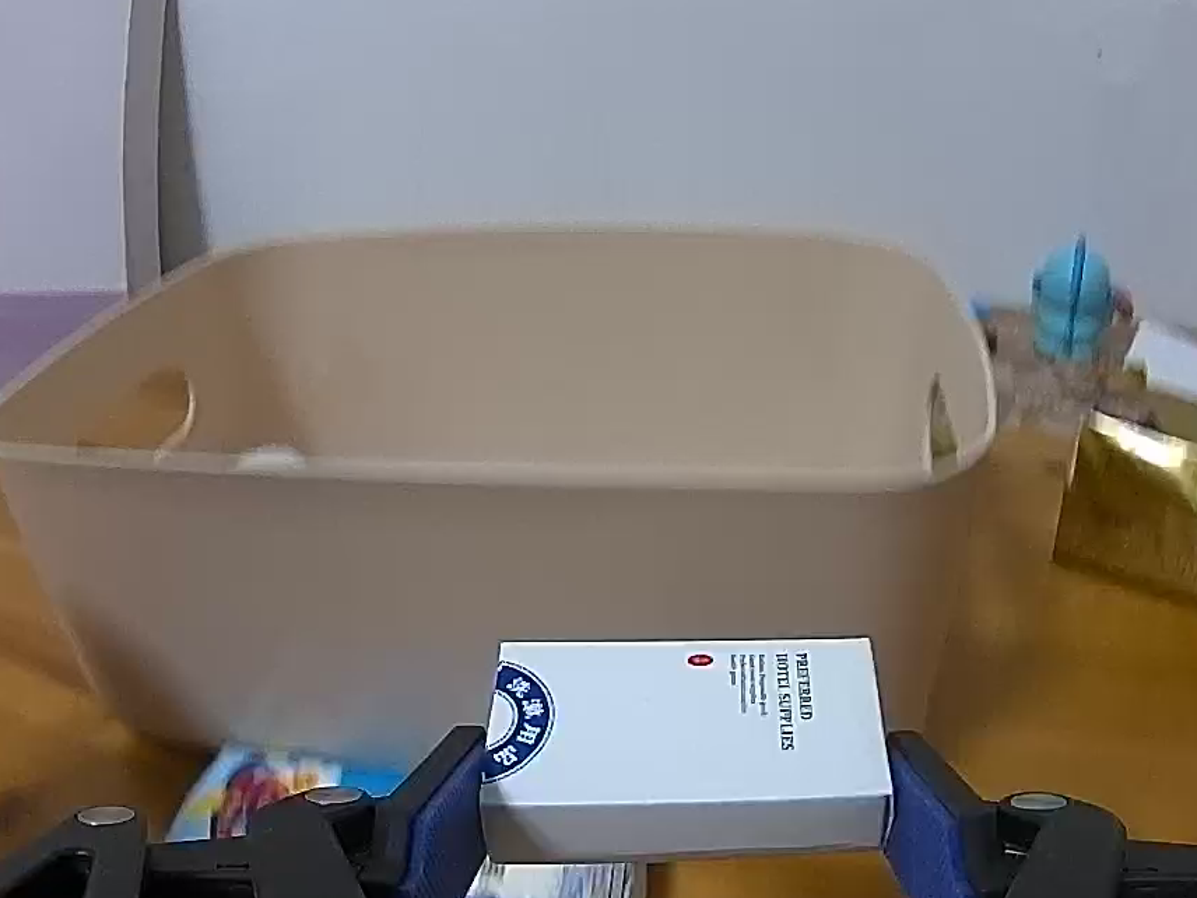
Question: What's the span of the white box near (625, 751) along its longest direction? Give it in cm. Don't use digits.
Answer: Five centimetres.

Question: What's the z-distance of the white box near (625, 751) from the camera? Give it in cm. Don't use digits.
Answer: Thirteen centimetres.

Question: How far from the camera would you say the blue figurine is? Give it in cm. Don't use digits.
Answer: Fifty-seven centimetres.

